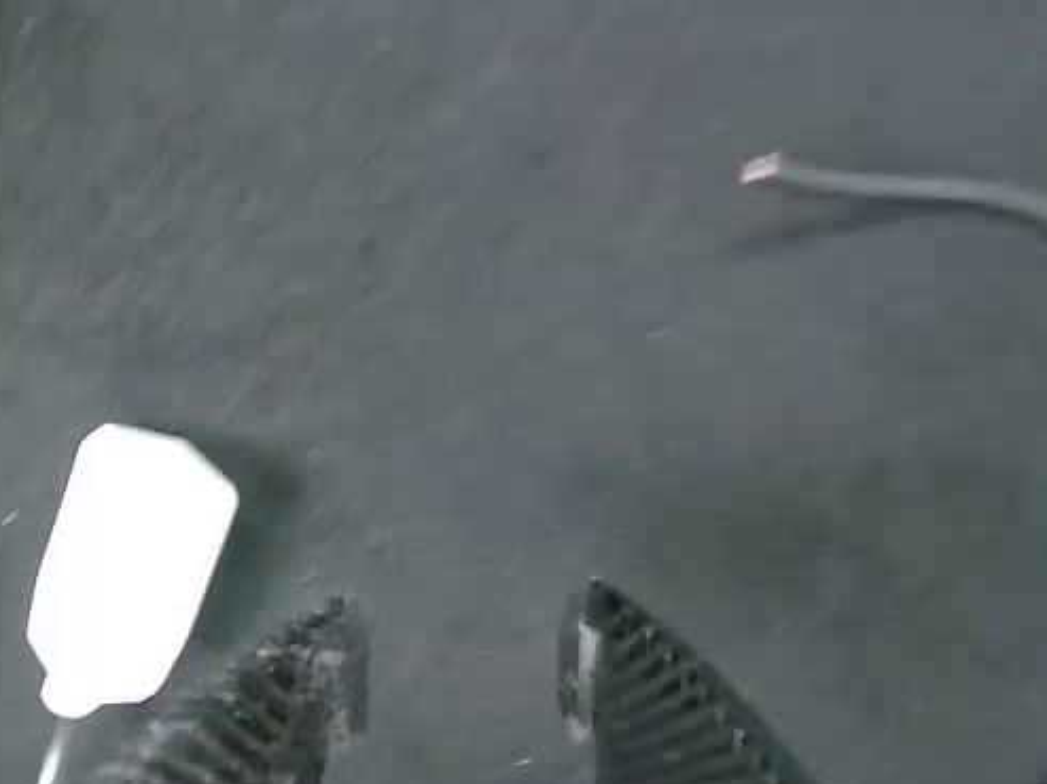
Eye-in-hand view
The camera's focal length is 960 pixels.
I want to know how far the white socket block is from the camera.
Roughly 20.3 cm
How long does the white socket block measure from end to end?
Roughly 6.7 cm
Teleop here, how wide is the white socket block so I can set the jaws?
Roughly 3.4 cm
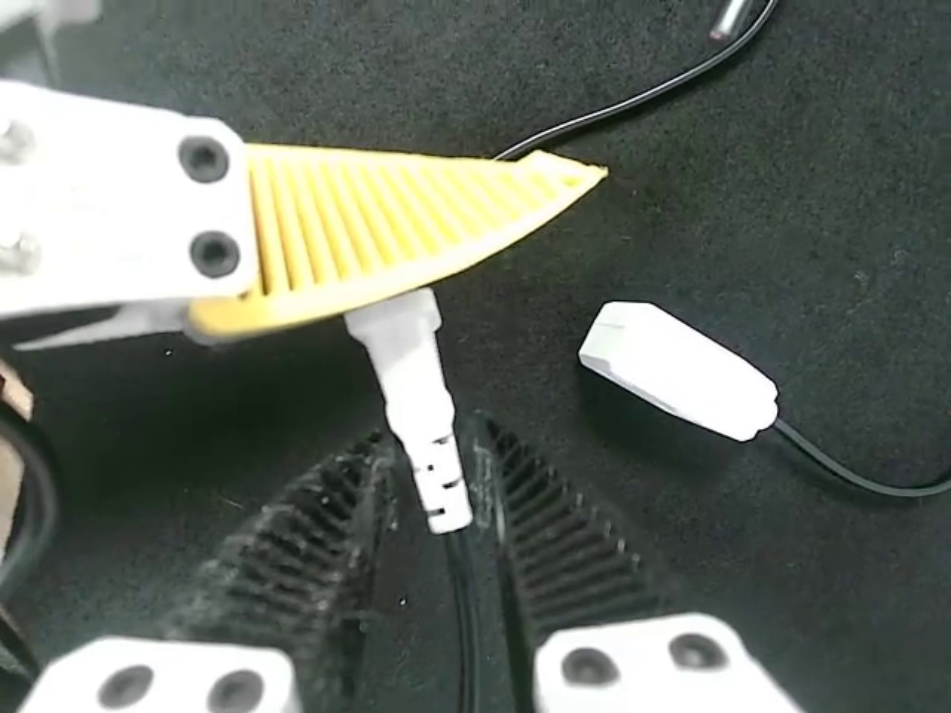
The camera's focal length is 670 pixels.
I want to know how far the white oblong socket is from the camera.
Roughly 17.6 cm
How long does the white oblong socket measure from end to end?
Roughly 5.4 cm
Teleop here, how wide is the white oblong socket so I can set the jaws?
Roughly 2.2 cm
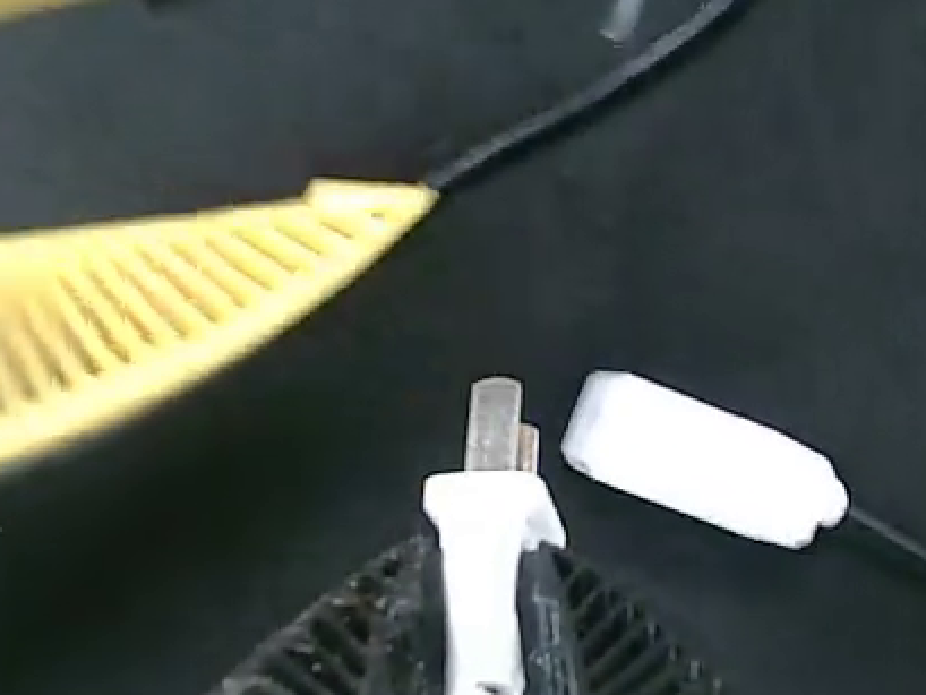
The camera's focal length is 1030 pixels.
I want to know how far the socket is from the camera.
Roughly 19.3 cm
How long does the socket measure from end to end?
Roughly 5.7 cm
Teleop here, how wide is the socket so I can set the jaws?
Roughly 2.1 cm
